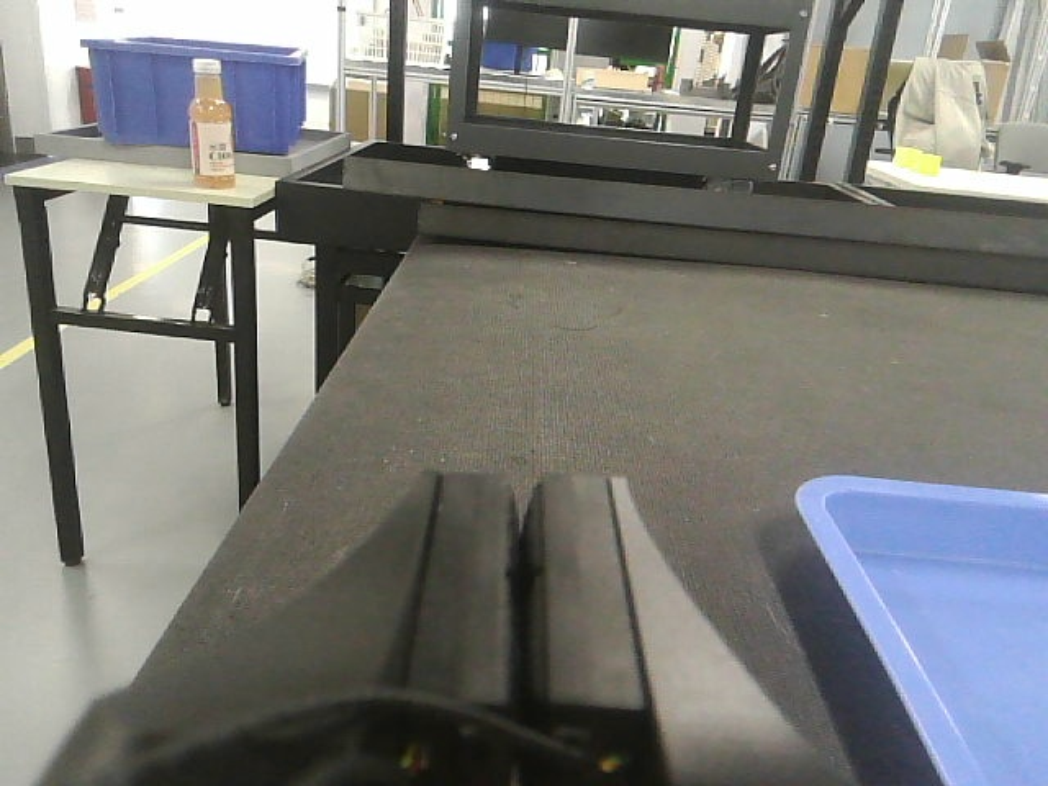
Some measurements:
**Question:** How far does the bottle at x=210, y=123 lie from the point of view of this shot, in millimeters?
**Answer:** about 1189 millimeters

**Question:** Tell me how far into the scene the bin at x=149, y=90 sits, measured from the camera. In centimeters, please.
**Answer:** about 129.3 centimeters

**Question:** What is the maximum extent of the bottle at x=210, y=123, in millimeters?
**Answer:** about 180 millimeters

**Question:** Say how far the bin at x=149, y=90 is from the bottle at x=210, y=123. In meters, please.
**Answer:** about 0.187 meters

